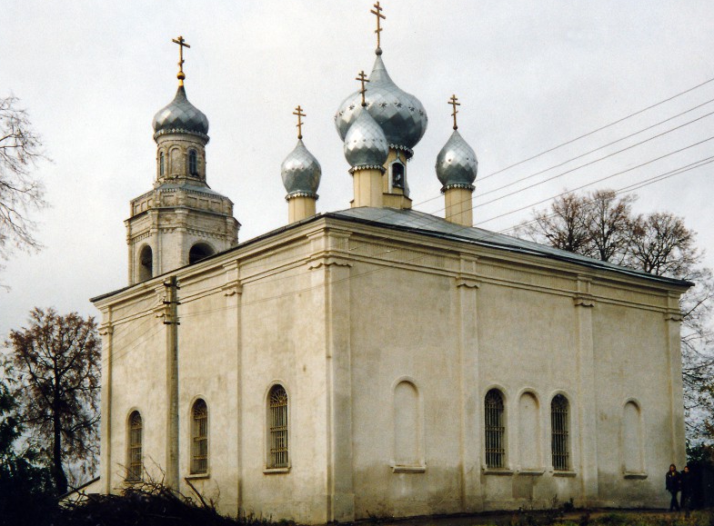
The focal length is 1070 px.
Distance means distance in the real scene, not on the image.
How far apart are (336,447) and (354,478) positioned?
2.69ft

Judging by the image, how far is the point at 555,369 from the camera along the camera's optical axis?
84.7ft

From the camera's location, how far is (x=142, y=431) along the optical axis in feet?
94.5

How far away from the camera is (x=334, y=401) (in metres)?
21.3

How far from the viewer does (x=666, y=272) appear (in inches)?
1422

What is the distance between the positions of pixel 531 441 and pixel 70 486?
11.5m

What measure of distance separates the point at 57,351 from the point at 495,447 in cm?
2082

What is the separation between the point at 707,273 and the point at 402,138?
1260cm

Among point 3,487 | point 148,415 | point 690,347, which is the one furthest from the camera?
point 690,347

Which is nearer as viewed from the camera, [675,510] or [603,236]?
[675,510]

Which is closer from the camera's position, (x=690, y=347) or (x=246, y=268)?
(x=246, y=268)

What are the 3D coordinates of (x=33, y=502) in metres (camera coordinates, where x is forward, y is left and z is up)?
(13.04, 3.95, -2.93)

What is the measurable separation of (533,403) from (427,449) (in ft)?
12.3

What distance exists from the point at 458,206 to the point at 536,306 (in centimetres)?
452

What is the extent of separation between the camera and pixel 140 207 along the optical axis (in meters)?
33.6

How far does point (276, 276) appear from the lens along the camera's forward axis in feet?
77.1

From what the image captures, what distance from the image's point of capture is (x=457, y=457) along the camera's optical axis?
23285mm

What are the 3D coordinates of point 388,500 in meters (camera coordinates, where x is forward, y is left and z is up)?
(21.85, -0.65, -4.86)

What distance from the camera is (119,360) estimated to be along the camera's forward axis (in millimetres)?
30226

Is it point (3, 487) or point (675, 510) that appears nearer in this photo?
point (3, 487)

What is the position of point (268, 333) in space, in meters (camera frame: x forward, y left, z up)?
(23.56, 1.95, -1.57)

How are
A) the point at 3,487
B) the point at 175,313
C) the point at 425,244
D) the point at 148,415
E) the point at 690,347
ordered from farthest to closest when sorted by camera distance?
the point at 690,347, the point at 148,415, the point at 425,244, the point at 175,313, the point at 3,487

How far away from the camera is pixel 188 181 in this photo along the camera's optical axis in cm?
3353
